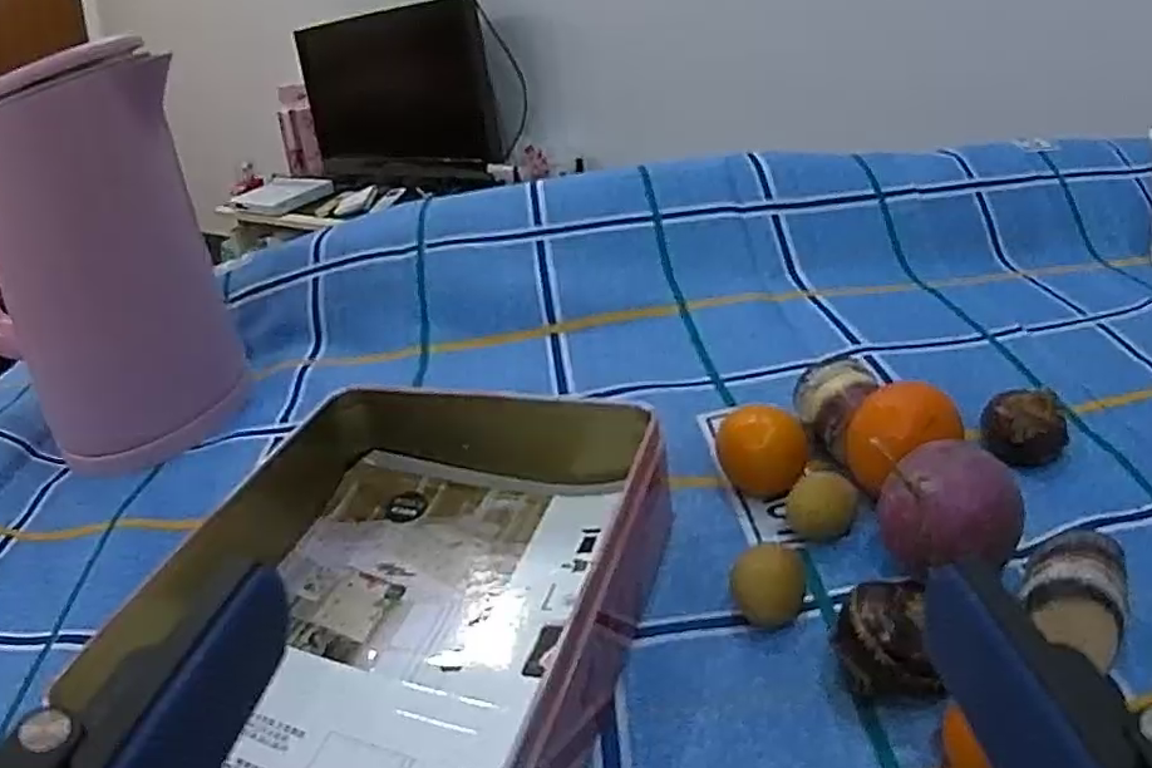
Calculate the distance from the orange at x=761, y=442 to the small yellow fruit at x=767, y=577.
0.069 metres
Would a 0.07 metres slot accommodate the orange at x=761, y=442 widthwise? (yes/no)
Yes
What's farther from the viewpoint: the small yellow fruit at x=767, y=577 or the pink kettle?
The pink kettle
